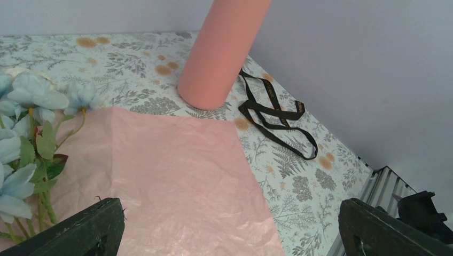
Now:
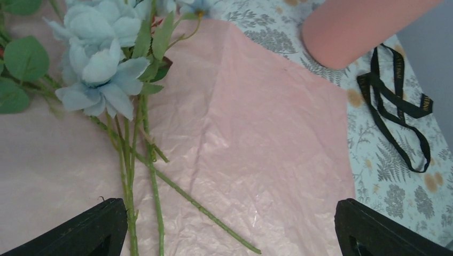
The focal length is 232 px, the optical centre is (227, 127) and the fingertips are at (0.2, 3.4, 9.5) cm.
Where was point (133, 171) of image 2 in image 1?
out of view
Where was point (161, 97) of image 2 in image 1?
[63, 188]
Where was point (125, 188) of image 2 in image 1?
out of view
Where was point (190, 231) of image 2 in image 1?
out of view
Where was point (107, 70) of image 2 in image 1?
out of view
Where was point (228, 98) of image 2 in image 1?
[129, 166]
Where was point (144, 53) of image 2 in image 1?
[30, 160]
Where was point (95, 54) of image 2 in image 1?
out of view
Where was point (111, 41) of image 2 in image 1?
out of view
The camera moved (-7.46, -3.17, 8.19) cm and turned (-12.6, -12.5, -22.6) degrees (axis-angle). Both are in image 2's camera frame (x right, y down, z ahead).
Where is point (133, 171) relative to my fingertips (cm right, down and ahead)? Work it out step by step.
Match in image 1: out of view, so can't triangulate
Estimated depth ≈ 23.9 cm
Right of the camera = (x - centre x) * depth / focal length = (133 - 227) * 23.9 / 232 = -9.7 cm
Down from the camera = (y - centre y) * depth / focal length = (171 - 127) * 23.9 / 232 = 4.5 cm
Offset = (right, down, depth) - fingertips = (-9.7, 4.5, 23.9) - (0.2, 3.4, 9.5) = (-9.9, 1.1, 14.4) cm
Is that point where the fingertips would close? no
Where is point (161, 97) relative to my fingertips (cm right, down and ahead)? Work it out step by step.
Match in image 1: (63, 188)
Lens distortion: small
With the camera's turn undone = (63, 188) rotated by (12.6, 12.5, 22.6) degrees = (129, 83)
Shift in x = 129 - 161 = -32 px
Pixels from centre = 129 - 227 = -98 px
Depth = (focal length * move right - pixels from centre * move ahead) / shift = (232 * (-7.46) - (-98) * 8.19) / (-32) = (-1730.72 - (-802.62)) / (-32) = -928.1 / (-32) = 29.0 cm
Right of the camera = (x - centre x) * depth / focal length = (161 - 227) * 29.0 / 232 = -8.2 cm
Down from the camera = (y - centre y) * depth / focal length = (97 - 127) * 29.0 / 232 = -3.8 cm
Offset = (right, down, depth) - fingertips = (-8.2, -3.8, 29.0) - (0.2, 3.4, 9.5) = (-8.4, -7.2, 19.5) cm
Is that point where the fingertips would close? no
